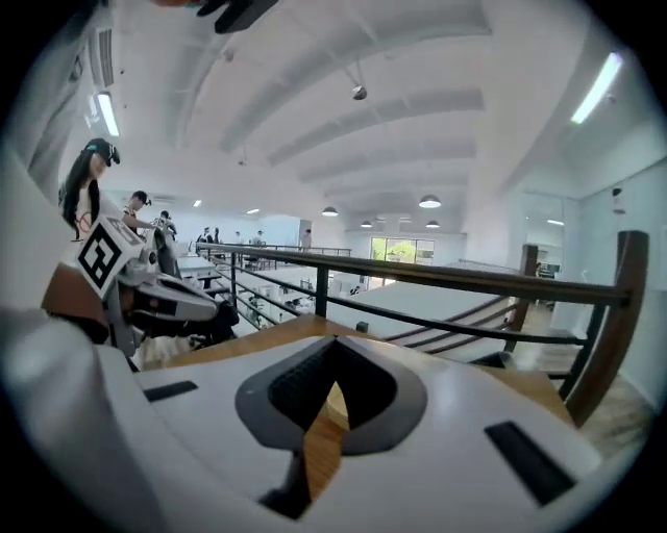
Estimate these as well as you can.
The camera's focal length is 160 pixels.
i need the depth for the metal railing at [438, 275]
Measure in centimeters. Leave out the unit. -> 54.8
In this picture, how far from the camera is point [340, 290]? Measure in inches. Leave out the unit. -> 321.8
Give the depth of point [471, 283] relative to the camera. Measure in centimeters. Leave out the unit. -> 47.8
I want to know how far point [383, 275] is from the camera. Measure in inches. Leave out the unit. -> 26.9
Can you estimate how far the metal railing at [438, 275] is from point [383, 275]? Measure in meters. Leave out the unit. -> 0.231
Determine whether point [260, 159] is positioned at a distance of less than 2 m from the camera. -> No
